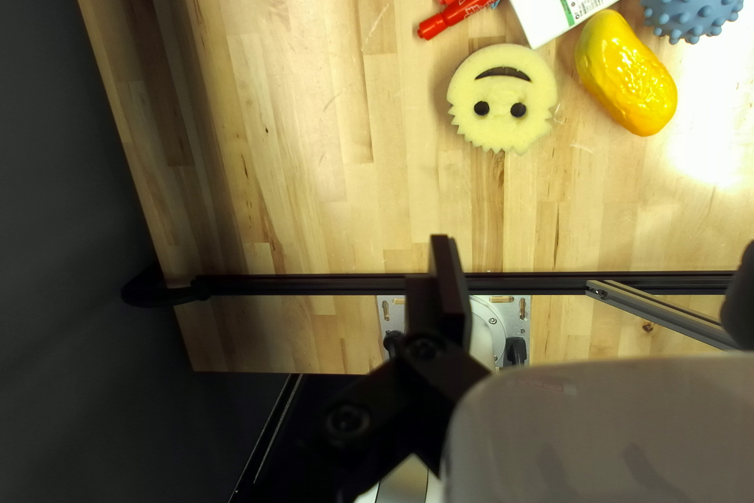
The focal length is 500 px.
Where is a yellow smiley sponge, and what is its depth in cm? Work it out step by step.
Pixel: (502, 88)
Opposite edges: (491, 149), (512, 44)
Apparent span = √((512 - 491)² + (149 - 44)²) = 107 px
Actual span ≈ 9.5 cm
Depth = focal length × actual span / apparent span = 500 × 9.5 / 107 = 44.4 cm
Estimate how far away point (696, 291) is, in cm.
54.8
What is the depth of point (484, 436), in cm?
6.9
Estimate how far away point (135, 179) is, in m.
0.601
